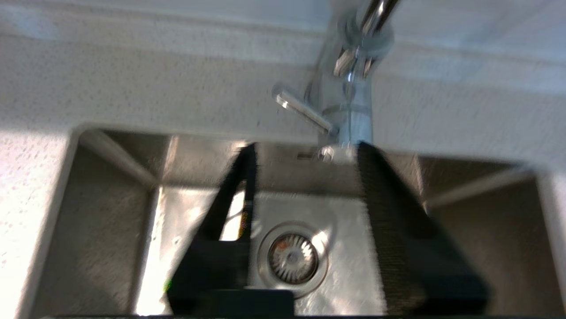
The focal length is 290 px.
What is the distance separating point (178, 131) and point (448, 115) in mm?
302

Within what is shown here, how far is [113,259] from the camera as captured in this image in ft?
1.226

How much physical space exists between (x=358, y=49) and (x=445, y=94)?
0.187m

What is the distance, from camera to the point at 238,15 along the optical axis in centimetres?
27.6

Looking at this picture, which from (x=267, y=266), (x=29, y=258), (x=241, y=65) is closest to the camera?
(x=29, y=258)

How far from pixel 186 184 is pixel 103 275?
6.55 inches

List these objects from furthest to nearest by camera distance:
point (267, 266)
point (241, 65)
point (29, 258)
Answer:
point (267, 266) > point (241, 65) > point (29, 258)

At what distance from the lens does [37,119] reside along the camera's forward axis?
276 mm

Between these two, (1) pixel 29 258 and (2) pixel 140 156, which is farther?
(2) pixel 140 156

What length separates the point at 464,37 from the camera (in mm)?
281

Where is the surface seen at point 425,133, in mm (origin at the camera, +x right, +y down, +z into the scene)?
(158, -34, 321)

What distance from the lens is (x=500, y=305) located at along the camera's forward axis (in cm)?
33.2

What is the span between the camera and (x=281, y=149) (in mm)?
324

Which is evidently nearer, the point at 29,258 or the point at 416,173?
the point at 29,258

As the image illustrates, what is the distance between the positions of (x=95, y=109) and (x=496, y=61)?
422 millimetres

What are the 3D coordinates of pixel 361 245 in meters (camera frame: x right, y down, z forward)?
(0.128, 0.135, 0.473)

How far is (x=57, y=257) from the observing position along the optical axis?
272 millimetres

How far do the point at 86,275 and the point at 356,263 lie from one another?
0.366m

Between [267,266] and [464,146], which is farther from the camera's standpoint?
[267,266]

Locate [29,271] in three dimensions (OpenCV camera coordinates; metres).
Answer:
(-0.218, 0.092, 0.245)

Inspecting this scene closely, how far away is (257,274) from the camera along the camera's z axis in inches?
17.62

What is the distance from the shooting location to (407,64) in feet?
1.034

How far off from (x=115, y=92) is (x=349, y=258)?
395mm
